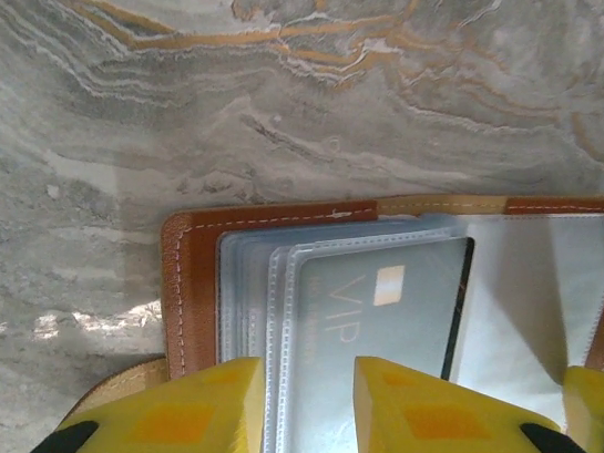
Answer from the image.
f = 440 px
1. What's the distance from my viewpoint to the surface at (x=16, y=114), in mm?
87 mm
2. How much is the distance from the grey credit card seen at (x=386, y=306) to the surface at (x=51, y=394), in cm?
8.9 cm
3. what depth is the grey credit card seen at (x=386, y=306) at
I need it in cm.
12.0 cm
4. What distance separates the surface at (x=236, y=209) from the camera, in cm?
10.8 cm
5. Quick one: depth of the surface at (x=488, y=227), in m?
0.129 m
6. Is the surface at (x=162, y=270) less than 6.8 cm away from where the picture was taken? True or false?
false
